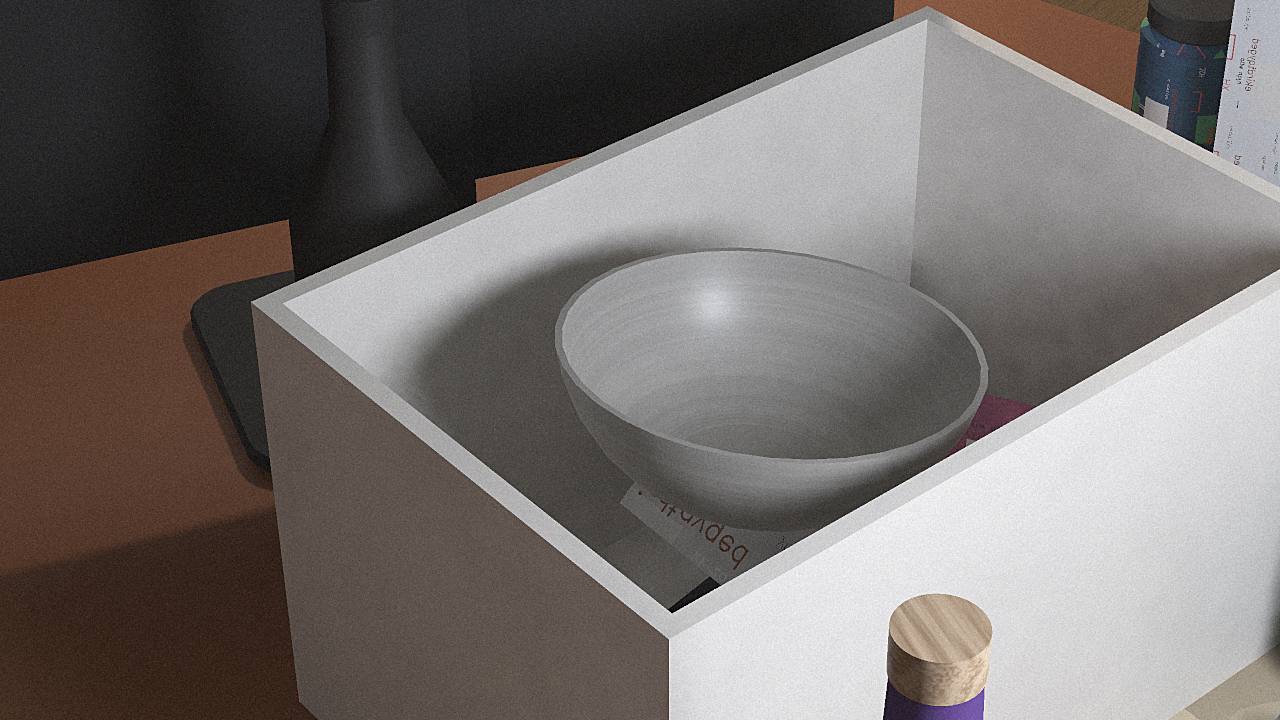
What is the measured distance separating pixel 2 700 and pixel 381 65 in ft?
1.12

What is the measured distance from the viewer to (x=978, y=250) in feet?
4.08

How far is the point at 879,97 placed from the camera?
1209 mm

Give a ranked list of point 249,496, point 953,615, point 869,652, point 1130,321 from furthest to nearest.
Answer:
point 249,496 → point 1130,321 → point 869,652 → point 953,615

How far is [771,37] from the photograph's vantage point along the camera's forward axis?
52.84 inches

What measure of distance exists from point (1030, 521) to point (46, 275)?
67.1 cm

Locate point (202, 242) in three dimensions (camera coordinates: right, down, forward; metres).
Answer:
(-0.250, -0.067, 1.458)

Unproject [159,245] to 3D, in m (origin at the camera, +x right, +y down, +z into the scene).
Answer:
(-0.240, -0.057, 1.273)

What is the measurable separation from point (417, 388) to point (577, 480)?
12.7 centimetres

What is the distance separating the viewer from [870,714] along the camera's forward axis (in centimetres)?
96.8

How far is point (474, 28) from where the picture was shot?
4.171ft

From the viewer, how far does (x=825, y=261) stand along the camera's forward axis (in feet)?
3.58

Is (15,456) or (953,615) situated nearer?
(953,615)

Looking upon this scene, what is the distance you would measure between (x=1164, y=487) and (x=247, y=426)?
0.49 m

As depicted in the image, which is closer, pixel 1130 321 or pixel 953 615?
pixel 953 615

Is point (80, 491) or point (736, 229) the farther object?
point (80, 491)

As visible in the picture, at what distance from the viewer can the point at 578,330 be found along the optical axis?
1.04 metres

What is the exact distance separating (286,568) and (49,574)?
0.18m

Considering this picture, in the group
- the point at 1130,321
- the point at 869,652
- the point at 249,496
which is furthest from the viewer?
the point at 249,496

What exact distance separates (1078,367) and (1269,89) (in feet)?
0.65

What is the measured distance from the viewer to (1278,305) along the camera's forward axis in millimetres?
1028

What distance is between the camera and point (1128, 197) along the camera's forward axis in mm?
1145

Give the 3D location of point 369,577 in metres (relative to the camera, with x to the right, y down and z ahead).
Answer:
(-0.110, 0.088, 1.036)
